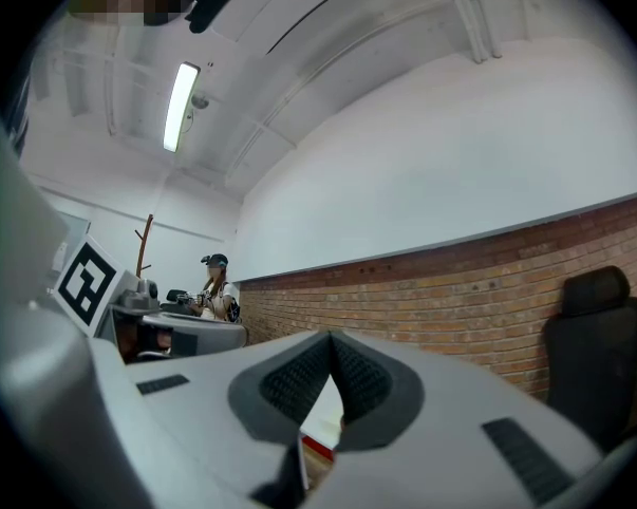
I want to know how far pixel (x=348, y=263) is from the camera. A rough figure will do. 1028 mm
Compute the depth of pixel (x=464, y=312) in camera coordinates. A rough figure will do. 567 mm
I'm trying to tell which is farther from the camera, pixel (x=214, y=151) or pixel (x=362, y=246). pixel (x=214, y=151)
how far between pixel (x=339, y=146) and pixel (x=214, y=151)
A rough figure will do. 2107 mm
